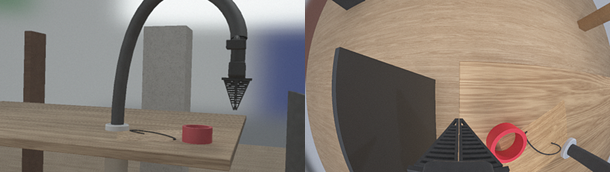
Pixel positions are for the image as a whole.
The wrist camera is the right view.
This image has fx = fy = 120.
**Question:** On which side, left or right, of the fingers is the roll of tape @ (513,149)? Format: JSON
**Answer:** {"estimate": "right"}

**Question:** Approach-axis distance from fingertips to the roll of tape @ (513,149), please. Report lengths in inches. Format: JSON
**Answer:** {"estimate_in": 2.3}

